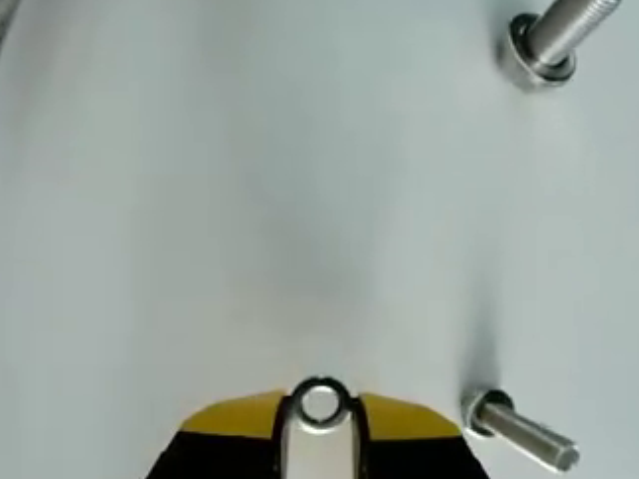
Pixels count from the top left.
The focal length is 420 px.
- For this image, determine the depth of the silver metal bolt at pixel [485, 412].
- approximately 128 mm
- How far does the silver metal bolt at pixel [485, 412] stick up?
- approximately 61 mm
